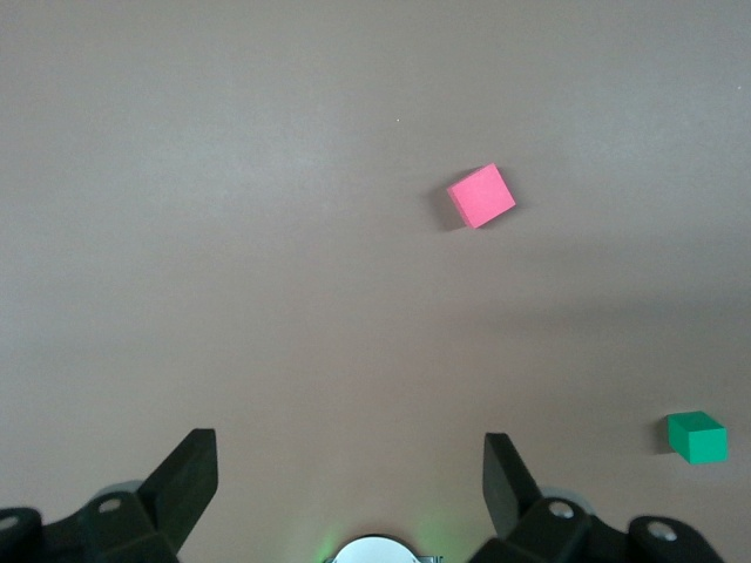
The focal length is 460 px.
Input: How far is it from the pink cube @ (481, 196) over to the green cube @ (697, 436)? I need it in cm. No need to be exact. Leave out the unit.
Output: 44
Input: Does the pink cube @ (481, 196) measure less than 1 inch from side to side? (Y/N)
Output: N.
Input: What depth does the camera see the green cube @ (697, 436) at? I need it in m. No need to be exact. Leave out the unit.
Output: 0.61
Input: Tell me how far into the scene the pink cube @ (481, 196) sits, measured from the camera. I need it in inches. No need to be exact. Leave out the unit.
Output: 22
